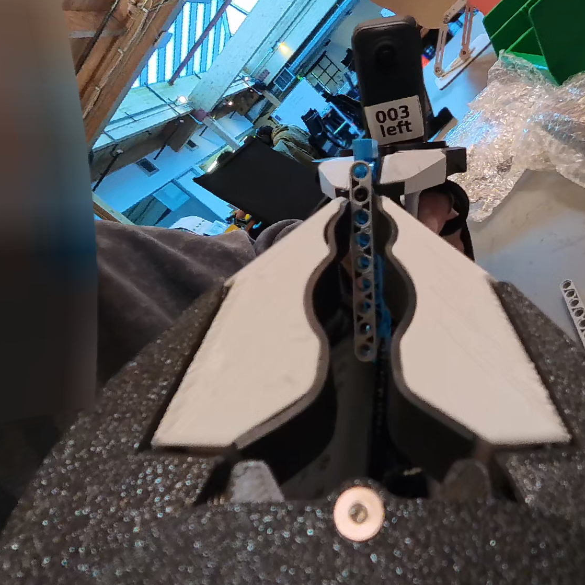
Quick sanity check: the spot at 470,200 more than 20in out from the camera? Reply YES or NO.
NO

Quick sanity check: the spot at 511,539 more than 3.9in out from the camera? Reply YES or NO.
NO

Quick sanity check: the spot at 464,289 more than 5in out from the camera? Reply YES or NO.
NO

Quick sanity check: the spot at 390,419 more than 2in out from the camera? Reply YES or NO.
YES

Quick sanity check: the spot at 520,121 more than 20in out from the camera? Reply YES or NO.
NO

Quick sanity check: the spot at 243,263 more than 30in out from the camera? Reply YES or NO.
NO

